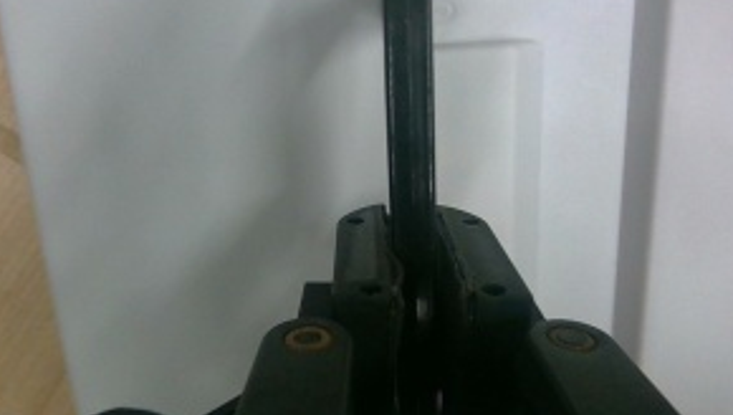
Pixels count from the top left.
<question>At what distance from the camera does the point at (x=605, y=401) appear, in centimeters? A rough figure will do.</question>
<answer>6 centimeters</answer>
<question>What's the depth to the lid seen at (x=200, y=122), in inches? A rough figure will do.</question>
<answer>6 inches</answer>
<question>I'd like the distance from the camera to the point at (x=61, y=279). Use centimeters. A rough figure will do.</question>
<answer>15 centimeters</answer>
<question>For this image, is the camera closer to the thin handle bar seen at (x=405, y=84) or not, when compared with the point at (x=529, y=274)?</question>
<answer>Yes</answer>
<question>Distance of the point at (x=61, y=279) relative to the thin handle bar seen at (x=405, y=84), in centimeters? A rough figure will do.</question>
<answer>12 centimeters</answer>
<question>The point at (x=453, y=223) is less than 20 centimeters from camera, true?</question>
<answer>Yes</answer>
